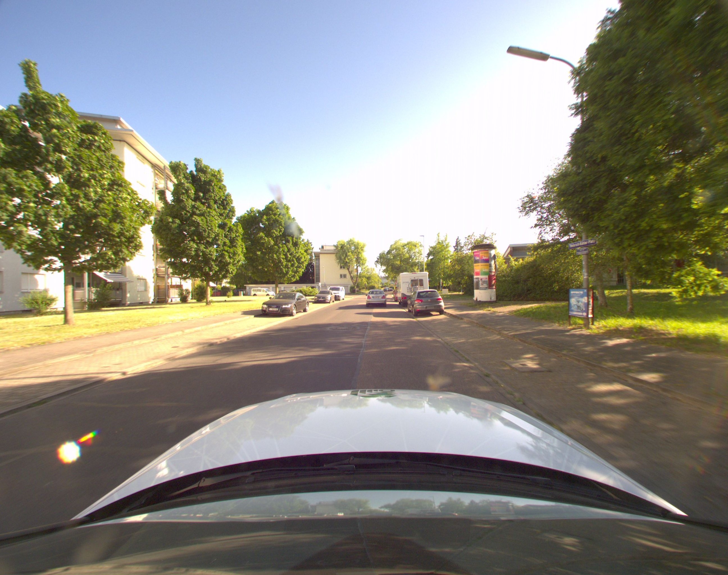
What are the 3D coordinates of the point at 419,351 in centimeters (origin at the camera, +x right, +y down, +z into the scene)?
(124, 158, 668)

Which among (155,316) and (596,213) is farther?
(155,316)

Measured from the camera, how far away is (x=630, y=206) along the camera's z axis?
18.4 ft

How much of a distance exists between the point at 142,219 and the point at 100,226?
2624 millimetres

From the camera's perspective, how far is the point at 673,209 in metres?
5.20

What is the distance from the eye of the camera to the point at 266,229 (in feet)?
96.8

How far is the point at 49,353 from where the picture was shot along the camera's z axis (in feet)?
20.9

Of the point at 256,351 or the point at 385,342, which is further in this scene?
the point at 385,342

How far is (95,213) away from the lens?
32.7 feet

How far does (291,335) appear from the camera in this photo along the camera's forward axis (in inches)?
367

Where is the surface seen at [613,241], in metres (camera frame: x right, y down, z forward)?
(5.53, -1.00, 6.15)

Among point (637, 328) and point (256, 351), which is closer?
point (256, 351)

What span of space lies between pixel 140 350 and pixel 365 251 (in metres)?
72.2

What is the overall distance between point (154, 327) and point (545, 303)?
20.0 meters

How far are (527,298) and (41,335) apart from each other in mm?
24553

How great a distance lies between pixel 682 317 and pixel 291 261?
29.4 metres

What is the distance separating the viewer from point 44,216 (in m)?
9.12

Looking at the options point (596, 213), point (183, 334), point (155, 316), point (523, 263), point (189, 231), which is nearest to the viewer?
point (596, 213)

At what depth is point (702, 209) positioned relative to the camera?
3799 mm

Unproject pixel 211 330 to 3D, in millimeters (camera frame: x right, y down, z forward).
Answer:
(-6223, 1719, 10721)

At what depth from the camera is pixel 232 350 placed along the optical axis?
7.14 m

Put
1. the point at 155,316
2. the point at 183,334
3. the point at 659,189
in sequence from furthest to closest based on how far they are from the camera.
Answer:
the point at 155,316 → the point at 183,334 → the point at 659,189

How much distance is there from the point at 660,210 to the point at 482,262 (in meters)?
13.5
